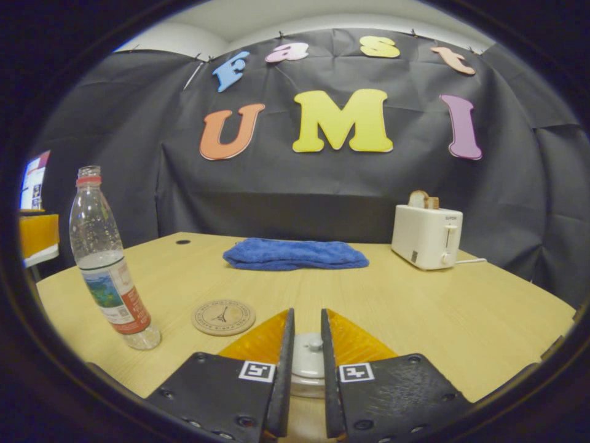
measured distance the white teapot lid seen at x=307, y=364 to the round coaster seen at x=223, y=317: 190 millimetres
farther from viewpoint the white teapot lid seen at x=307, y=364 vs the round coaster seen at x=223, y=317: the round coaster
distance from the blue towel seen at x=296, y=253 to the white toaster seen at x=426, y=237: 323 millimetres
